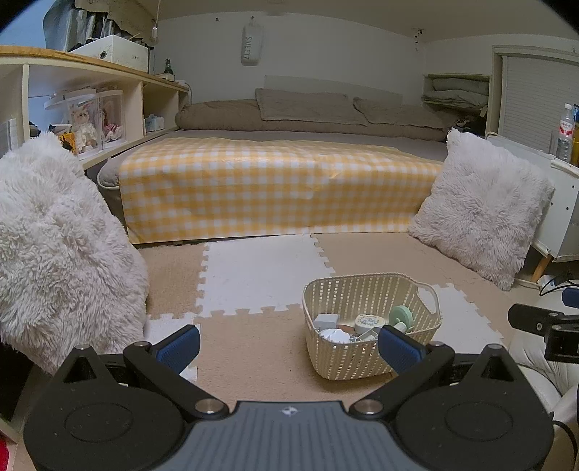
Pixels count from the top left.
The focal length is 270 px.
Pixel [415, 372] sits 0.07 metres from the camera.
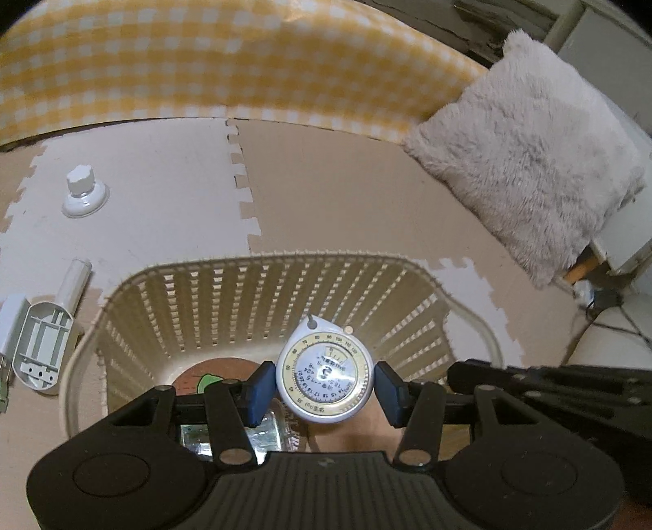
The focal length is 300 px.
Pixel [205, 271] sits 0.14 metres from the camera.
